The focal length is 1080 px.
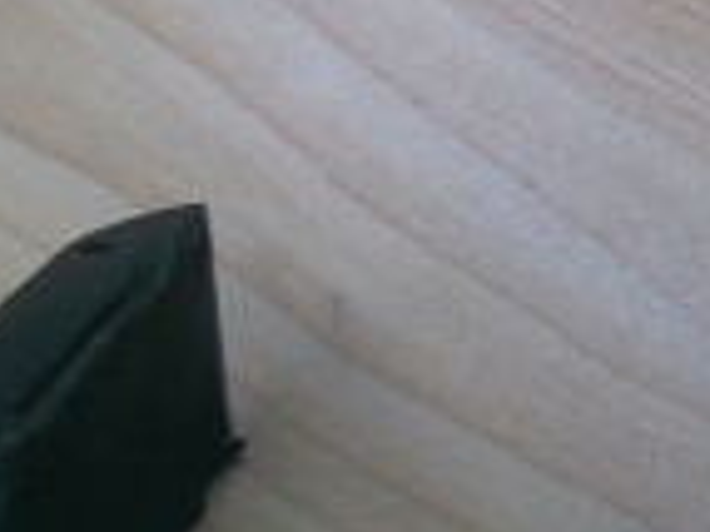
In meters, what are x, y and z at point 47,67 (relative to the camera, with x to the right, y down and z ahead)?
(-0.034, -0.023, 0.129)

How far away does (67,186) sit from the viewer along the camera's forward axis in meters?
0.12

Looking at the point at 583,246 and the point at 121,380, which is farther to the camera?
the point at 583,246

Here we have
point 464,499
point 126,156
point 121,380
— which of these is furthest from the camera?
point 126,156

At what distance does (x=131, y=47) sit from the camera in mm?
129

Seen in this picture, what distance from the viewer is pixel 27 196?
0.402 feet

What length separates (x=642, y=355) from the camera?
104mm

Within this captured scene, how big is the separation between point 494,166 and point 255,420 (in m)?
0.04

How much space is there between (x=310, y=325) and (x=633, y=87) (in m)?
0.04

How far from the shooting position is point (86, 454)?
71mm

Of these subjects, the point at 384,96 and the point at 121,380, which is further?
the point at 384,96

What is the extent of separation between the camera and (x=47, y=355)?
7.0cm

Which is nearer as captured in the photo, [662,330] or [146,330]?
[146,330]

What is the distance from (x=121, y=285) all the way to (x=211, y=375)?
14 mm

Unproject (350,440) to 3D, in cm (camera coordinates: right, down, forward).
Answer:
(0.0, 1.6, 10.6)

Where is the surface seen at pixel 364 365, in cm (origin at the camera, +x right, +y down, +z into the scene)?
(0.1, 1.0, 10.9)

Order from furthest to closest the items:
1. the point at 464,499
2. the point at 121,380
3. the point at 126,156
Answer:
the point at 126,156 → the point at 464,499 → the point at 121,380

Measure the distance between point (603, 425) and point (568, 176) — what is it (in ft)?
0.09

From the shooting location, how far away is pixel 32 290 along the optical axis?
0.258 feet

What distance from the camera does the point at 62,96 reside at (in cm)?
12.7

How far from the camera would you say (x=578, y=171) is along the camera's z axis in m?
0.11

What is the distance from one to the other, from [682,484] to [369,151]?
4.8cm
